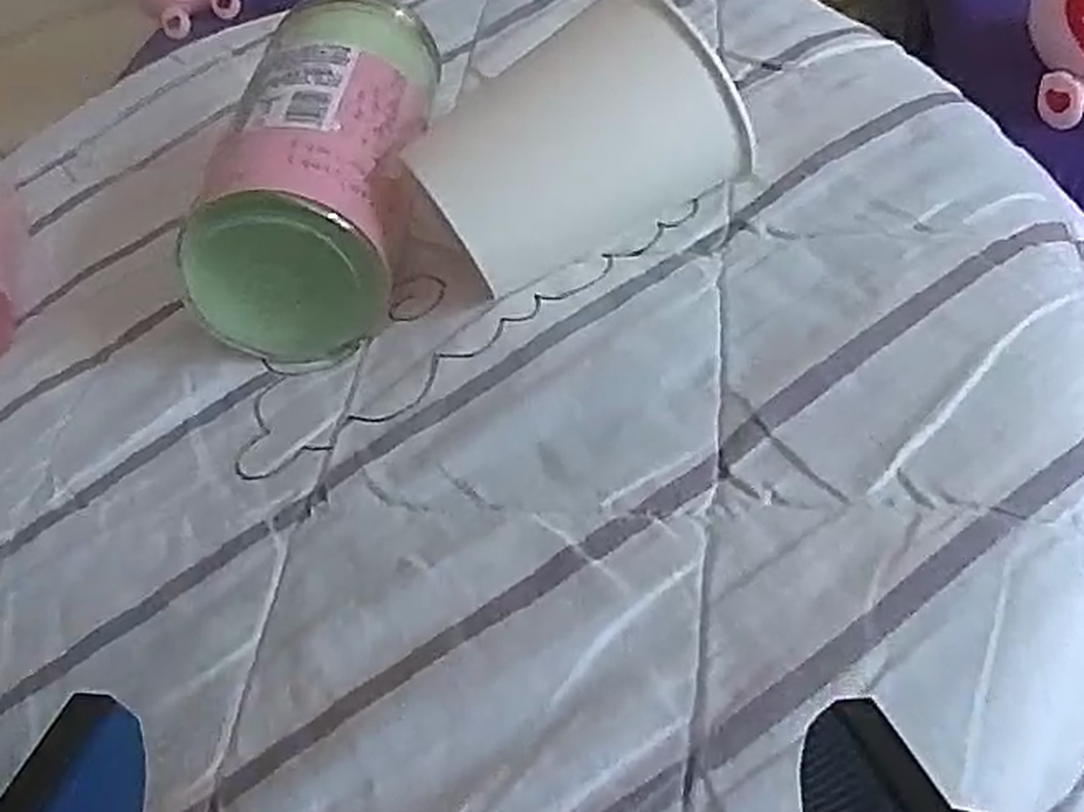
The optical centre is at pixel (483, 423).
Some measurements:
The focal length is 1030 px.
Give the white cup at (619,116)'s coordinates in the camera frame, in m, with axes x right, y down, z forward. -> 0.042, -0.092, 0.272
